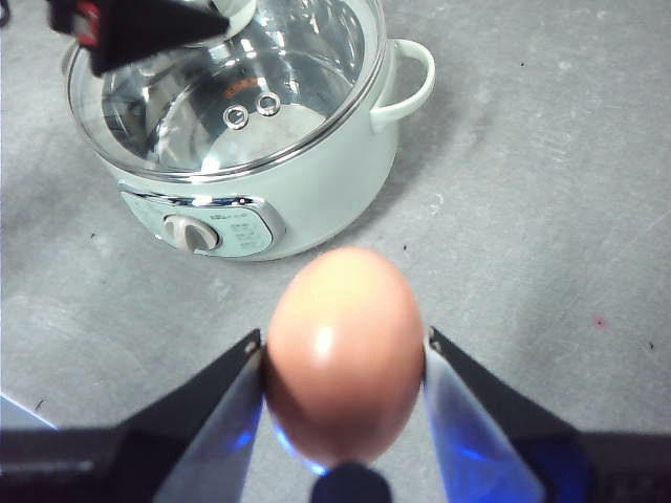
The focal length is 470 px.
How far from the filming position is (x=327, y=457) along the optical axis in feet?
0.354

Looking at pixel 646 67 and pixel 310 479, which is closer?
pixel 310 479

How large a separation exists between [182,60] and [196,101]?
0.126 ft

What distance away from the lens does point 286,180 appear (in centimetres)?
31.6

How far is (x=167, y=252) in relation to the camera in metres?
0.443

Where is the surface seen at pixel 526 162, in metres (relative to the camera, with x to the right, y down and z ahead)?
(0.168, -0.080, 0.436)

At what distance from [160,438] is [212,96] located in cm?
44.2

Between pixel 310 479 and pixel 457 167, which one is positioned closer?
pixel 310 479

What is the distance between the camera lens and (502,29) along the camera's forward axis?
518 millimetres

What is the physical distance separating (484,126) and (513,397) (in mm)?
412

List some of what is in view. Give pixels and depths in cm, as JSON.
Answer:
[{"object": "egg", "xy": [345, 355], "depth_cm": 10.6}]

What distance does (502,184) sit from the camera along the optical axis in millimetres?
429

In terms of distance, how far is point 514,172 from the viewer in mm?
433

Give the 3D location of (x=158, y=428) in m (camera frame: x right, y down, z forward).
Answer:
(-0.030, 0.029, 0.078)

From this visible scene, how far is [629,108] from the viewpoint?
0.448m

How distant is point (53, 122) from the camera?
545 mm

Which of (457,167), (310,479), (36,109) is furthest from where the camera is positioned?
(36,109)

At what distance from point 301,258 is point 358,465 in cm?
34.7
